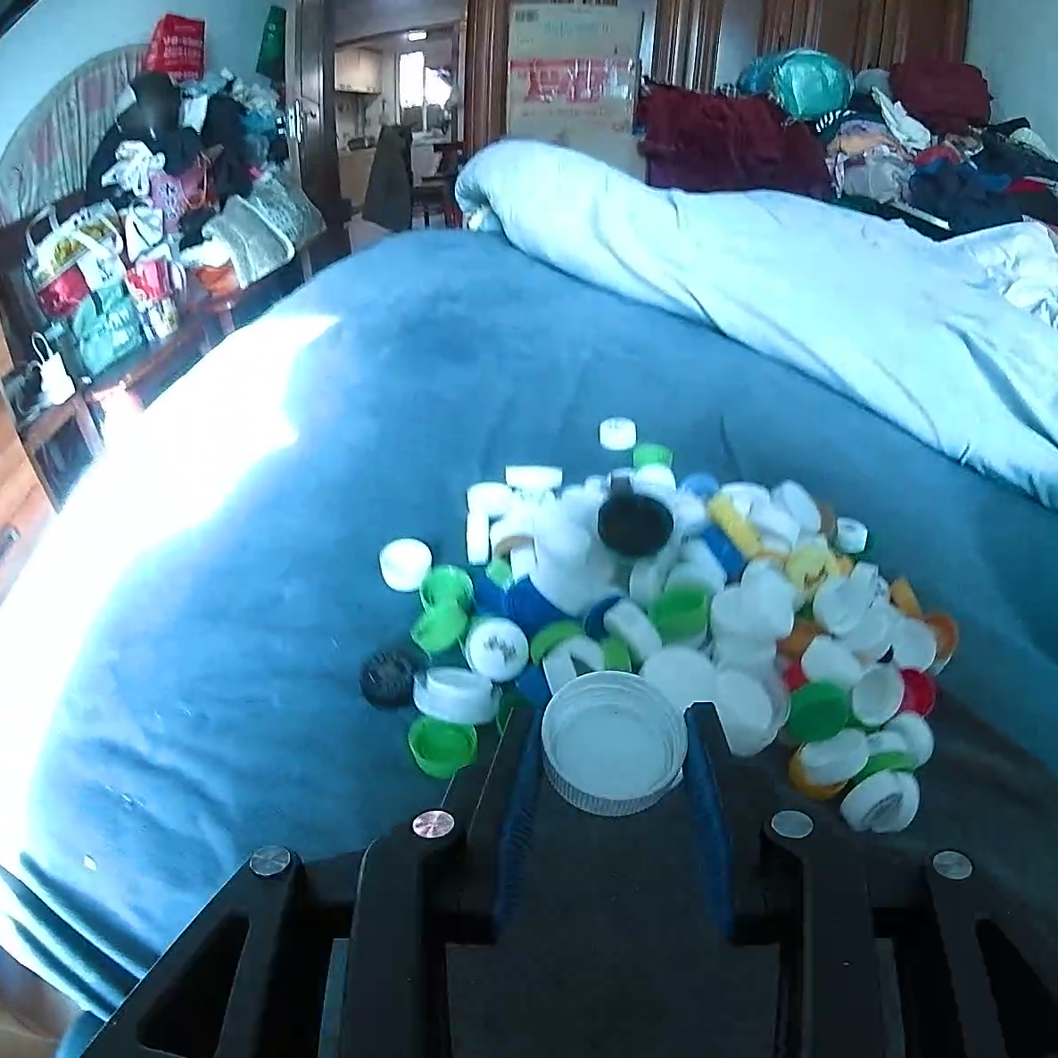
the black cap at column 634, row 526 real width: 4.0 cm
the wide white cap at column 615, row 754 vs the black cap at column 634, row 526 nearer camera: The wide white cap
the rumpled pale quilt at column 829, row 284 depth estimate: 71.5 cm
camera range to the blue bed sheet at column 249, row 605: 28.2 cm
